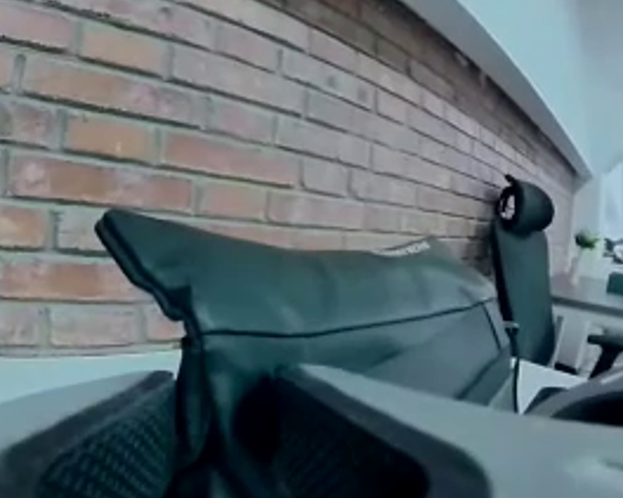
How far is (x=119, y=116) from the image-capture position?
14.23 inches

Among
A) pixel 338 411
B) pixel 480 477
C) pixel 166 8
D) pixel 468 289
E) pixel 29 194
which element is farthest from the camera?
pixel 166 8

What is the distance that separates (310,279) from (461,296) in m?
0.115

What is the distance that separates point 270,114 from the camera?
1.685 feet

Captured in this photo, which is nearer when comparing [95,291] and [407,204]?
[95,291]

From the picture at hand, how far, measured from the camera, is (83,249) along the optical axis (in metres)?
0.359

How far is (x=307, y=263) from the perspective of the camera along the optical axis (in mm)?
144

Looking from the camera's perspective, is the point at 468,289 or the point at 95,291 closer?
the point at 468,289

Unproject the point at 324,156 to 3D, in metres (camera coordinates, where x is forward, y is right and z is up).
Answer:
(0.604, 0.025, 0.157)

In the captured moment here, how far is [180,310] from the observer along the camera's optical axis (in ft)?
0.331

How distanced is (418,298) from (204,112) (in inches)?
15.14

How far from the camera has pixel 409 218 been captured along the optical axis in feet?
2.661

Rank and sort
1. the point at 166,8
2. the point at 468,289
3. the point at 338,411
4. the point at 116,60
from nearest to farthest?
the point at 338,411 < the point at 468,289 < the point at 116,60 < the point at 166,8

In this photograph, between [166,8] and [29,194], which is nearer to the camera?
[29,194]

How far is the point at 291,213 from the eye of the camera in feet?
1.869

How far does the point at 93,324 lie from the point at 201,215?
0.200 meters

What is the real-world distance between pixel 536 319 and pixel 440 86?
0.786 meters

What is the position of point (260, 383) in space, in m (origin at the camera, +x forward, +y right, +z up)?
(0.108, -0.015, -0.042)

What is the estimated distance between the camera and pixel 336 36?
0.588 m

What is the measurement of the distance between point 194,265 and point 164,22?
0.427 m

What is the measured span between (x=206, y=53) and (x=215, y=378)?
1.515ft

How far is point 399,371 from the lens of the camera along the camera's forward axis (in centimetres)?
15.5

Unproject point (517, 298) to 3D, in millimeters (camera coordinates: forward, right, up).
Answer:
(998, 590, -148)
